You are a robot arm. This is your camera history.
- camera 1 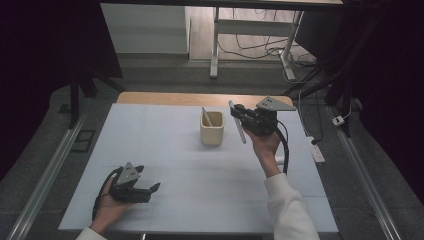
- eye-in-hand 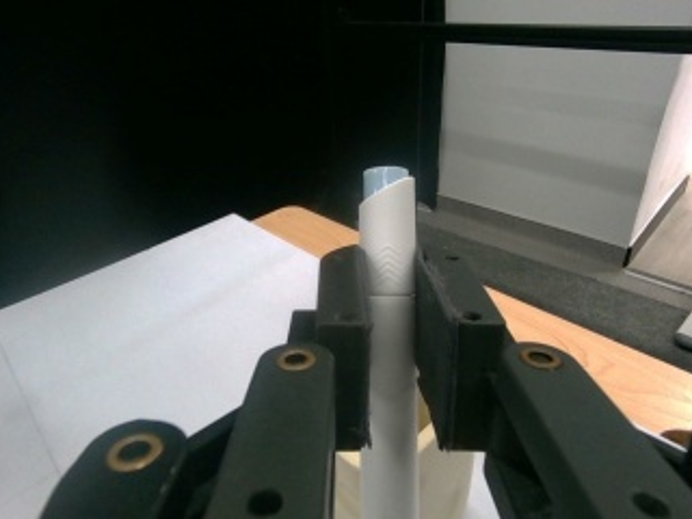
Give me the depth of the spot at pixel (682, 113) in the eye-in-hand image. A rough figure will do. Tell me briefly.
Maybe 5 ft.
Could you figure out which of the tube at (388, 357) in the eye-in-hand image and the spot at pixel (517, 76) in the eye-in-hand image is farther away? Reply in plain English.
The spot at pixel (517, 76) in the eye-in-hand image, I'd say.
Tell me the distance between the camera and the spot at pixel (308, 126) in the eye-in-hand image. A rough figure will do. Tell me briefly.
Looks like 5 ft.
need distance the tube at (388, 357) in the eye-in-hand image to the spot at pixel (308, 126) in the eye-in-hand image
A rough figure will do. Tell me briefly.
My estimate is 5 ft.
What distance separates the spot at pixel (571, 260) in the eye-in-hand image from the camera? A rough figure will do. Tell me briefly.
Maybe 5 ft.
